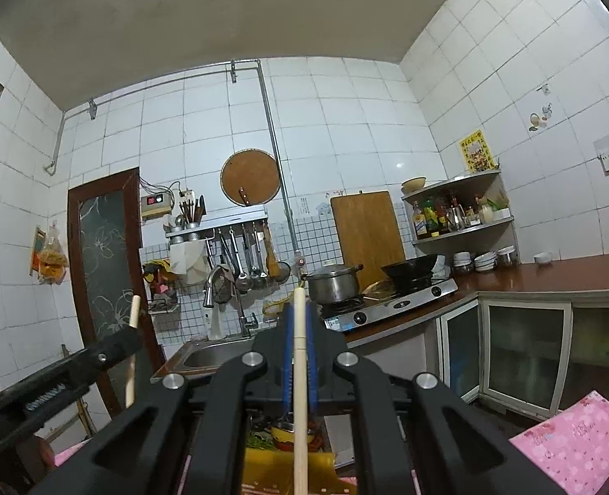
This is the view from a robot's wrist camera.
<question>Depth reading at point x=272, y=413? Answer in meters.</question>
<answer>0.07 m</answer>
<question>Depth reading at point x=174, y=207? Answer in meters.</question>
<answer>1.39 m</answer>
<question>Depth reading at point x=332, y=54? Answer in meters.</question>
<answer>1.73 m</answer>
